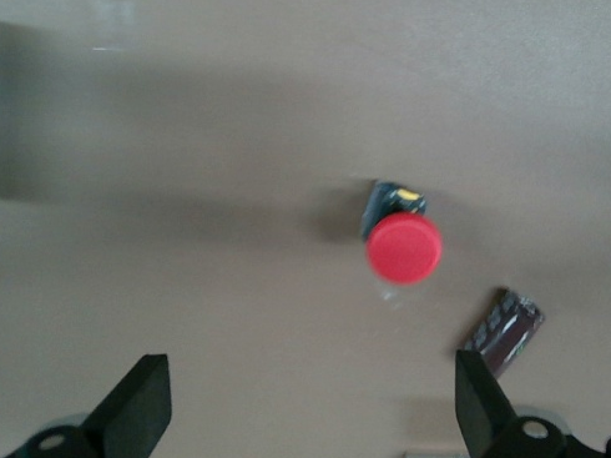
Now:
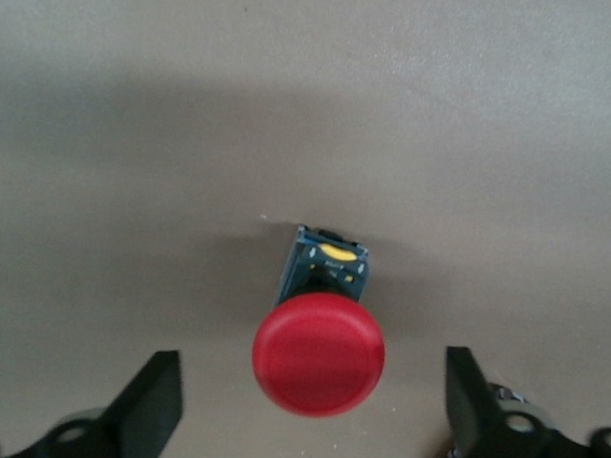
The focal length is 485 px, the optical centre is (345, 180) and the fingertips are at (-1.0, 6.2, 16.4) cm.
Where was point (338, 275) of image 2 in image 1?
[408, 208]
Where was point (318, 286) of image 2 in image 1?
[399, 211]
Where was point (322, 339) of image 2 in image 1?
[407, 239]
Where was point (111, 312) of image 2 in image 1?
[256, 240]
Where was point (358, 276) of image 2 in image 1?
[420, 209]
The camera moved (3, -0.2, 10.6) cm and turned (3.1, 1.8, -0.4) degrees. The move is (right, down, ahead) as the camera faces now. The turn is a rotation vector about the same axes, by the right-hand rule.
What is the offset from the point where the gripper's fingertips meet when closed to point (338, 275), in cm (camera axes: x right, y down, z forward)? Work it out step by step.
Match in image 1: (408, 208)
Lens distortion: small
Without the rotation = (408, 208) rotated by (-3.1, -1.8, 0.4) degrees = (393, 235)
Shift in x = 393 - 338 = 55 px
Pixels from centre = 393 - 345 = 48 px
Depth = (focal length * move right - pixels from centre * move ahead) / shift = (485 * 3 - 48 * 10.6) / 55 = (1455 - 508.8) / 55 = 946.2 / 55 = 17.2 cm
Right of the camera = (x - centre x) * depth / focal length = (338 - 345) * 17.2 / 485 = -0.2 cm
Down from the camera = (y - centre y) * depth / focal length = (275 - 180) * 17.2 / 485 = 3.4 cm
Offset = (right, down, depth) - fingertips = (-0.2, 3.4, 17.2) - (-1.0, 6.2, 16.4) = (0.8, -2.8, 0.8) cm
Between the fingers? no
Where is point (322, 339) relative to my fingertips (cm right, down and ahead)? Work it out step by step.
Match in image 1: (407, 239)
Lens distortion: small
Without the rotation = (407, 239) rotated by (-3.1, -1.8, 0.4) degrees = (392, 266)
Shift in y = 266 - 339 = -73 px
Pixels from centre = 266 - 180 = 86 px
Depth = (focal length * move down - pixels from centre * move ahead) / shift = (485 * (-0.2) - 86 * 10.6) / (-73) = (-97 - 911.6) / (-73) = -1008.6 / (-73) = 13.8 cm
Right of the camera = (x - centre x) * depth / focal length = (322 - 345) * 13.8 / 485 = -0.7 cm
Down from the camera = (y - centre y) * depth / focal length = (339 - 180) * 13.8 / 485 = 4.5 cm
Offset = (right, down, depth) - fingertips = (-0.7, 4.5, 13.8) - (-1.0, 6.2, 16.4) = (0.3, -1.7, -2.6) cm
Between the fingers? no
